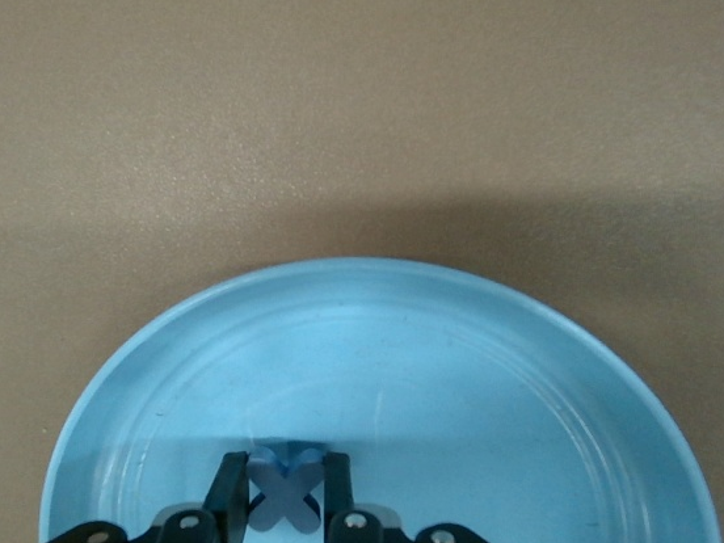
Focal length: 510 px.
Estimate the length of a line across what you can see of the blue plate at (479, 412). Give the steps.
Real size ≈ 16.5 cm
Edge pixels: (91, 383), (697, 465)
Apparent size = √((697 - 91)² + (465 - 383)²) = 612 px
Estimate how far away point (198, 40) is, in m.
0.152
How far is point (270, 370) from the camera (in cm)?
16.2
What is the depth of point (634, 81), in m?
0.140
